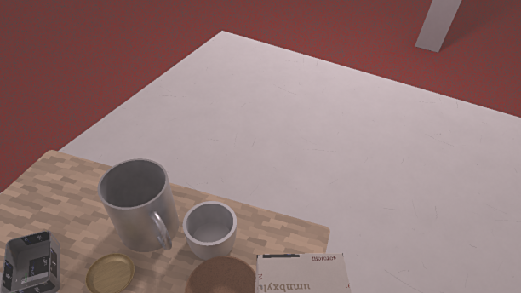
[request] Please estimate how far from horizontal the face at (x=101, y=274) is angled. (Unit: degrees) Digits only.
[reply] 0
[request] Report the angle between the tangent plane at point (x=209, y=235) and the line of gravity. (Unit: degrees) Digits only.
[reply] 90
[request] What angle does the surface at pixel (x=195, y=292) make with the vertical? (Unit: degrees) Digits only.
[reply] 47
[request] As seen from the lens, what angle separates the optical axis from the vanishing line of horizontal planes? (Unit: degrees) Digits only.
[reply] 43
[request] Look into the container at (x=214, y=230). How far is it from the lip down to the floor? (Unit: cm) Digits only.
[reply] 4.5
